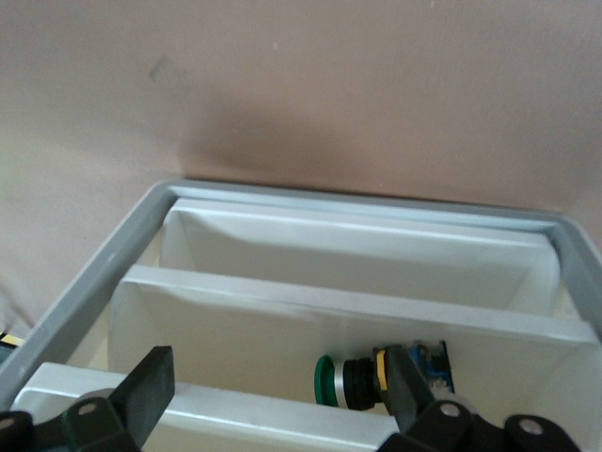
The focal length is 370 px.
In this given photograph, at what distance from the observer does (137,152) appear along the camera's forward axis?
0.267 m

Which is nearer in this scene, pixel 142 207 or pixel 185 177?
pixel 142 207

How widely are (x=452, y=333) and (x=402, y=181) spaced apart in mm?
101

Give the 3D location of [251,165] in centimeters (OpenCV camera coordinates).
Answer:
(-3.7, -4.5, 25.5)

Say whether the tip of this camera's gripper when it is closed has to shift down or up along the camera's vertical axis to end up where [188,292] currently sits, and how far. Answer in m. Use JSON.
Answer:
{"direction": "up", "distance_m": 0.027}

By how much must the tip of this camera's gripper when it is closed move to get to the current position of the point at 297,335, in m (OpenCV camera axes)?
(0.007, 0.001, 0.055)

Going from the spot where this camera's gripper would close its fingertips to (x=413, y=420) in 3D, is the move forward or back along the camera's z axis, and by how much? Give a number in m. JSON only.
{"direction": "back", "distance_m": 0.051}

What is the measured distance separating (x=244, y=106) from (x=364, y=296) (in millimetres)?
136

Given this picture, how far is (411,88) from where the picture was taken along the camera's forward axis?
201 mm

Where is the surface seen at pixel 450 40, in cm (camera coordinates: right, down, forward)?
(7.4, -9.5, 18.2)

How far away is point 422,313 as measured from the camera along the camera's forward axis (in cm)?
18.7

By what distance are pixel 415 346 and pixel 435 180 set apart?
105 mm

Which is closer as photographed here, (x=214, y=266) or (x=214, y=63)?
(x=214, y=63)

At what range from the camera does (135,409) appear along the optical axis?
0.118m

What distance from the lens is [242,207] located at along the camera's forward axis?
0.257 m

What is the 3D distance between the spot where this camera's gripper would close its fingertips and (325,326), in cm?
4.8

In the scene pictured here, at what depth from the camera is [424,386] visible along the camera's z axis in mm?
118

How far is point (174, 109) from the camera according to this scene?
238 mm

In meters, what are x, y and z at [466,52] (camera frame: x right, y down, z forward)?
(0.083, -0.090, 0.184)

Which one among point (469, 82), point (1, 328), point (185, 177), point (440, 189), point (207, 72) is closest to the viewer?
point (469, 82)

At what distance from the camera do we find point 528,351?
7.41 inches

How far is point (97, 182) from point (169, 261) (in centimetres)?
10.3

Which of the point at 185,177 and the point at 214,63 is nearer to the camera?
the point at 214,63

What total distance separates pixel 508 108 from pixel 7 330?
0.671 m

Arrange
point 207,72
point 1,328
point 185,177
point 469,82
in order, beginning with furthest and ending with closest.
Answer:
point 1,328, point 185,177, point 207,72, point 469,82

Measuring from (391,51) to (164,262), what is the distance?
193mm

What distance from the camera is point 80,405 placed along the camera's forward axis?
0.347 feet
